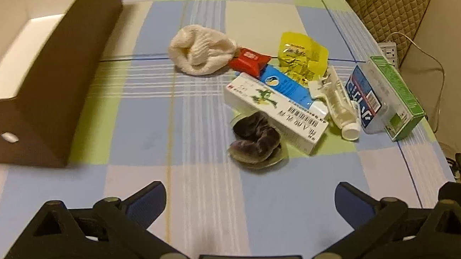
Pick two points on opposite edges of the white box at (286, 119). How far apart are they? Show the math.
Actual size: about 12.5 cm
Edges: (228, 84), (319, 139)
Size in pixels = sqrt((319 - 228)^2 + (139 - 84)^2) = 106 px
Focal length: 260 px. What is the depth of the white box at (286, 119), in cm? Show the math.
Depth = focal length * actual size / size in pixels = 260 * 12.5 / 106 = 30.7 cm
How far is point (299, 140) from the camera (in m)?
0.289
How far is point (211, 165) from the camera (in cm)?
27.6
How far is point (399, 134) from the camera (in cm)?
31.5
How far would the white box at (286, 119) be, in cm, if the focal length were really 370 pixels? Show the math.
Depth = focal length * actual size / size in pixels = 370 * 12.5 / 106 = 43.6 cm
